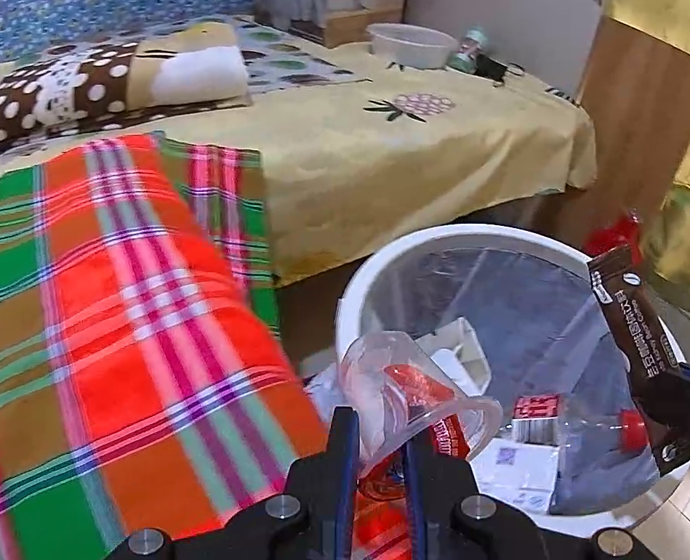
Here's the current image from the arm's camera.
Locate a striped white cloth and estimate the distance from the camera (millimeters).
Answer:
No striped white cloth visible
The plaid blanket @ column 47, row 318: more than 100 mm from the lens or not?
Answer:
Yes
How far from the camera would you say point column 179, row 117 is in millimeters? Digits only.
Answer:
642
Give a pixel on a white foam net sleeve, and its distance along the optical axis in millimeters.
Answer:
Not in the image
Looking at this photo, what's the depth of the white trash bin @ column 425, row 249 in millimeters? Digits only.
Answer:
320
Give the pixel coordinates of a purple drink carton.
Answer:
No purple drink carton in this image
